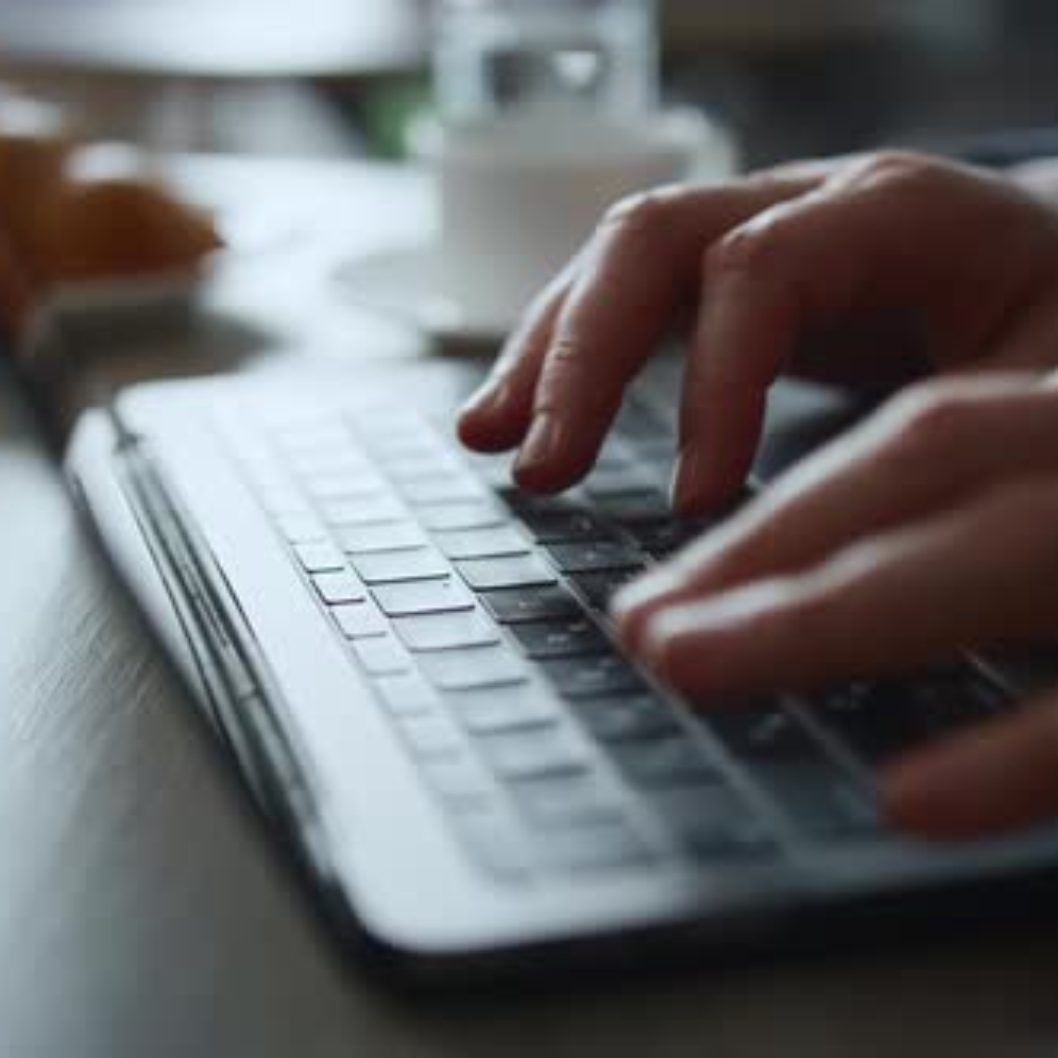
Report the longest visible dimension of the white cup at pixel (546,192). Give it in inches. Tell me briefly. Roughly 4.1 inches at its longest.
